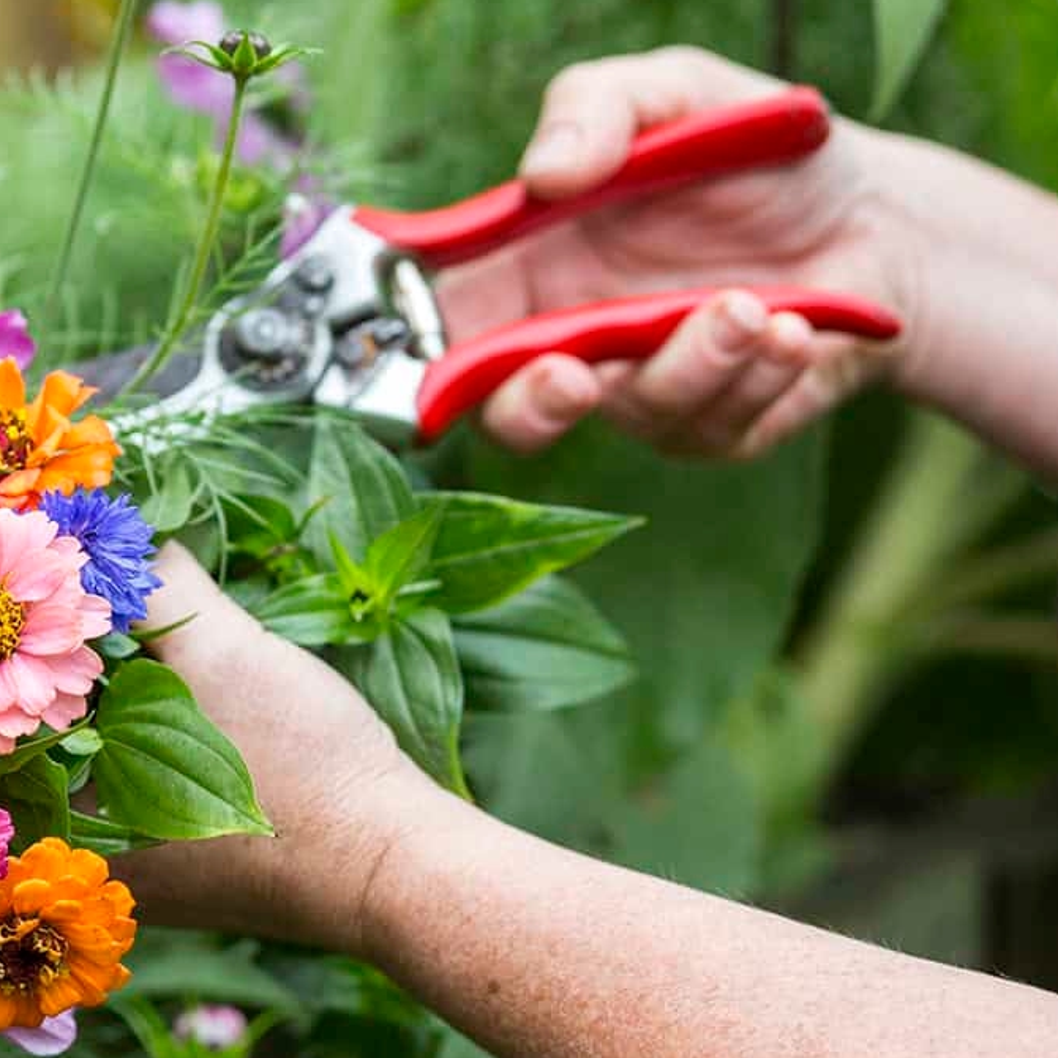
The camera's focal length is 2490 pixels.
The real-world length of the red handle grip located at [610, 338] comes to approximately 13.8 centimetres.
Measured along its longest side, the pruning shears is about 22.1 centimetres.
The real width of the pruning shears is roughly 5.5 centimetres.
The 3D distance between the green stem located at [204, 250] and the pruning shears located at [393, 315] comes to 13.8 centimetres.
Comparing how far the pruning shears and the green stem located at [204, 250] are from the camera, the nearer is the green stem.
